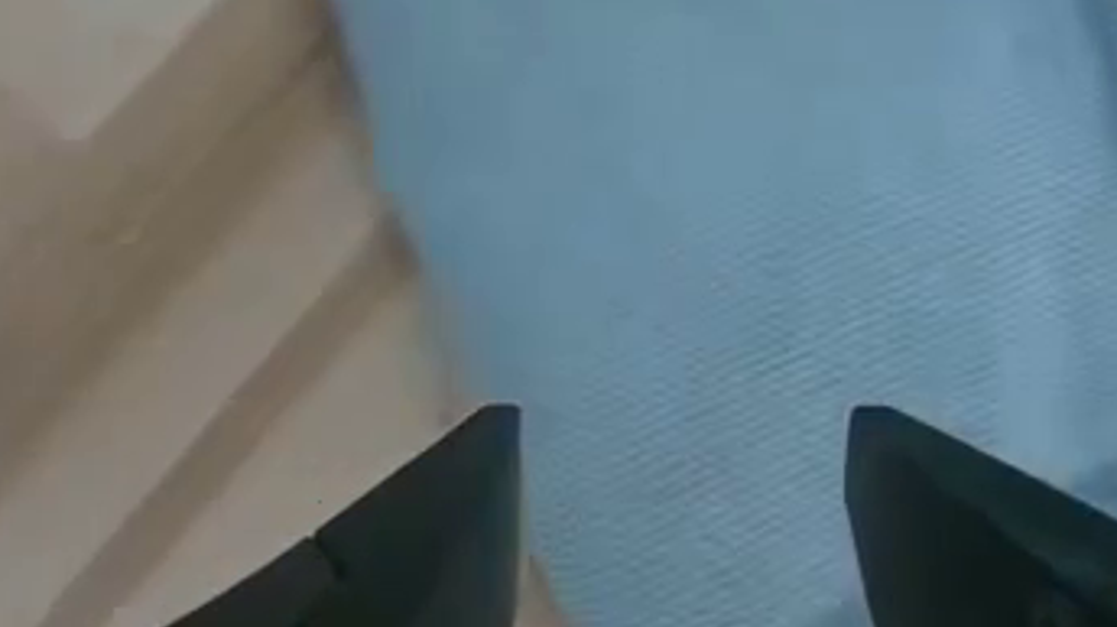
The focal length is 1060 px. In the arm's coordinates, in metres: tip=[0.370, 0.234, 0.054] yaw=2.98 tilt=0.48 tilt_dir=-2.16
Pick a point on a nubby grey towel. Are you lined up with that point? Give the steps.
Nubby grey towel: at (800, 60)
Where the gripper would land: (561, 403)
Error right in the picture ≈ 0.044 m
Error up in the picture ≈ 0.061 m
Picture right, in the arm's axes = (cos(yaw), sin(yaw)) = (cos(2.98), sin(2.98)) = (-0.987, 0.161)
Picture up, in the arm's axes = (-sin(yaw), cos(yaw)) = (-0.161, -0.987)
Move = error right × picture right + error up × picture up = 0.044 × (-0.987, 0.161) + 0.061 × (-0.161, -0.987) = (-0.053, -0.053) m
New position = tip + move = (0.370, 0.234) + (-0.053, -0.053) = (0.317, 0.181) m
Distance to move = √((-0.053)² + (-0.053)²) = 0.075 m
Lined up (within 0.02 m)? 0.075 ≥ 0.02, so no
